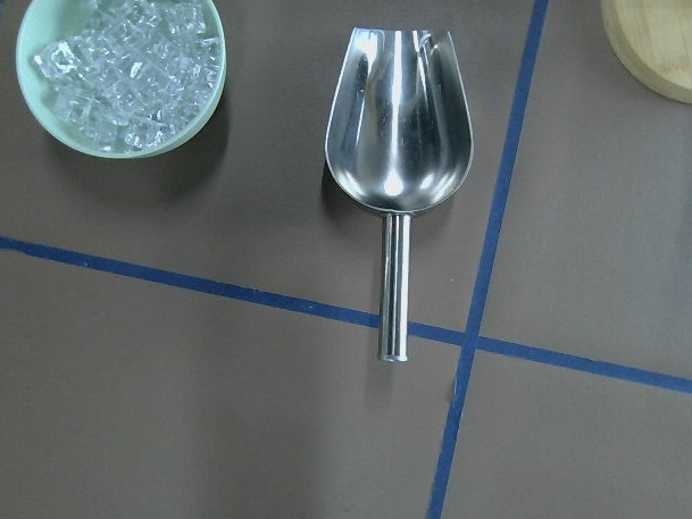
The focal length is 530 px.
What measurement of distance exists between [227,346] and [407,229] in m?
0.158

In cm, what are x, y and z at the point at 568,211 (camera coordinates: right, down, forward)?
(16.4, -3.5, 38.5)

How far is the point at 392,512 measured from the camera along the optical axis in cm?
37.9

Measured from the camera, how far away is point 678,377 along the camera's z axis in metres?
0.379

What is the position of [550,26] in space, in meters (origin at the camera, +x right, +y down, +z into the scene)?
(0.152, -0.173, 0.389)

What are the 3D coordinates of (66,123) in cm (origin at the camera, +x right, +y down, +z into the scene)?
(-18.5, -9.0, 35.1)

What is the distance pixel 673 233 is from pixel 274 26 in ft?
1.089

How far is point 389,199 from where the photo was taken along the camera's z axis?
1.171 ft

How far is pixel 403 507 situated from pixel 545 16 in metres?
0.376

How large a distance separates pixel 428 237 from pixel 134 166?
0.736 ft

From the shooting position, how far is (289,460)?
0.382 meters

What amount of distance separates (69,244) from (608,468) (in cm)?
42.7

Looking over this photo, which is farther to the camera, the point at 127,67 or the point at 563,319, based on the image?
the point at 563,319

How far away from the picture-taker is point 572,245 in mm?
384

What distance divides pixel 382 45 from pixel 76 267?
276 millimetres

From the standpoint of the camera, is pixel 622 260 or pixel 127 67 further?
pixel 622 260

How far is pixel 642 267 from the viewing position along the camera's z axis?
0.382 metres

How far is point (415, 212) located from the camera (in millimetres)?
340

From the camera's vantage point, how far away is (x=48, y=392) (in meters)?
0.388

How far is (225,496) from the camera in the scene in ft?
1.254
